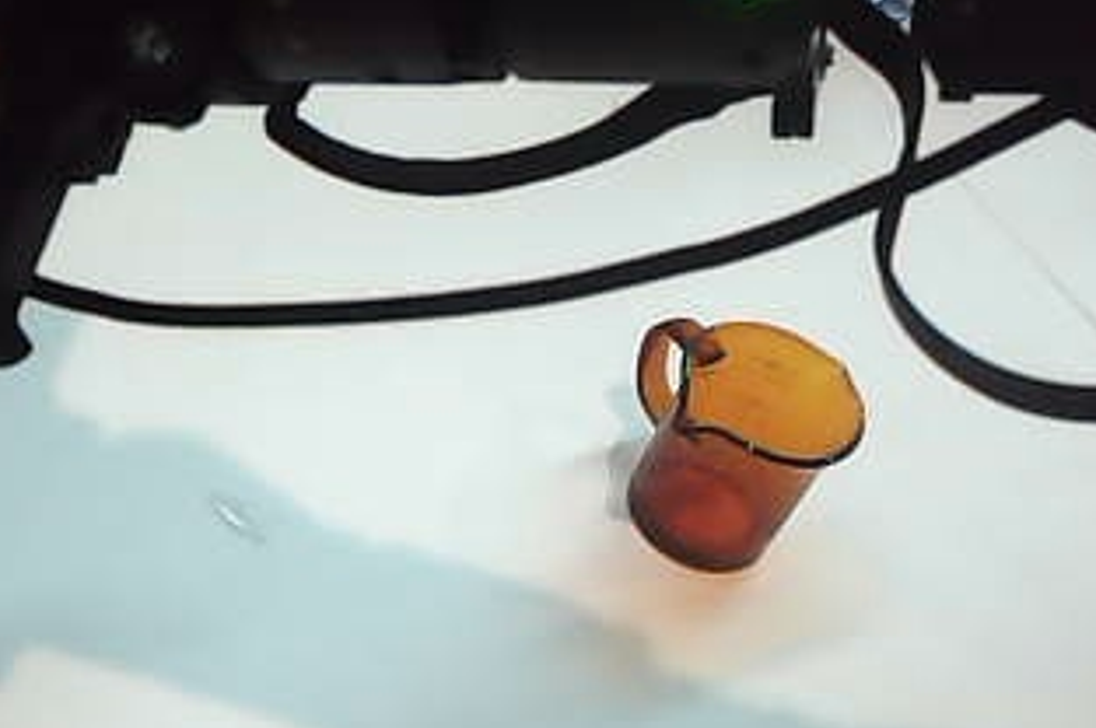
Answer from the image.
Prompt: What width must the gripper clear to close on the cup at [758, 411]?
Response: Probably around 5.7 cm.

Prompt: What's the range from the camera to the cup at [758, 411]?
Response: 49.1 cm from the camera.

